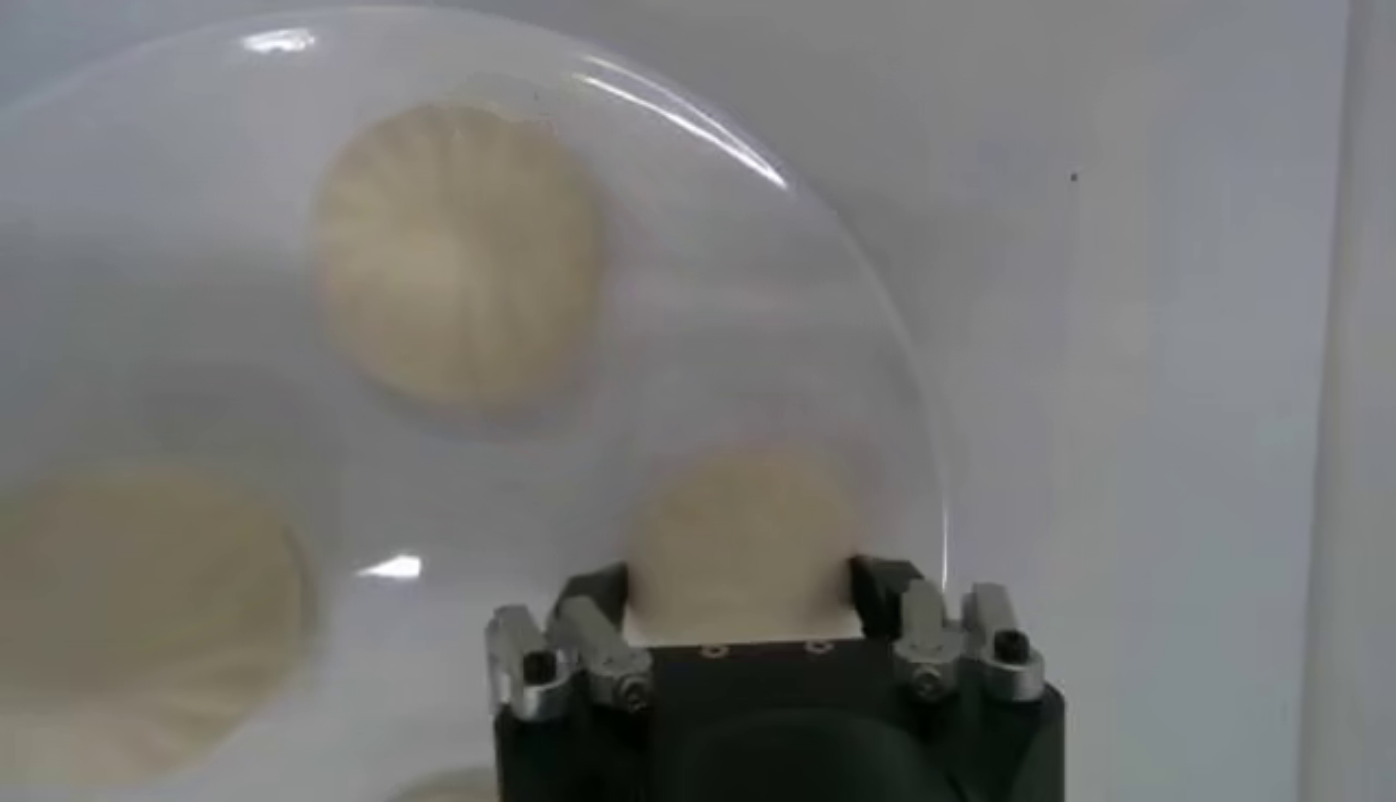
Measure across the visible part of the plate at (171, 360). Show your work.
True size ≈ 22.2 cm
Edges: (135, 459), (858, 253)
Size in pixels = sqrt((858 - 135)^2 + (459 - 253)^2) = 752 px
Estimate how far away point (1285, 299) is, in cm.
32.2
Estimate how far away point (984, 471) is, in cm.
27.6
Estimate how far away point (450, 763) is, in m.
0.22
